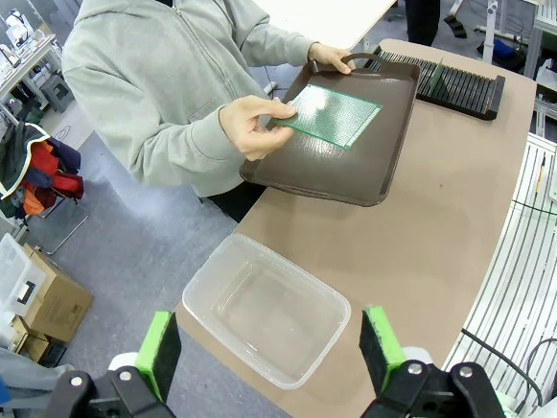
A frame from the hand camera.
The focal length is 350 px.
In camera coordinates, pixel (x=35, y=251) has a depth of 1.88m.
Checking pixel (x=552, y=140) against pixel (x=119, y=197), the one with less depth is pixel (x=552, y=140).
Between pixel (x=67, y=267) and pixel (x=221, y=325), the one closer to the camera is pixel (x=221, y=325).
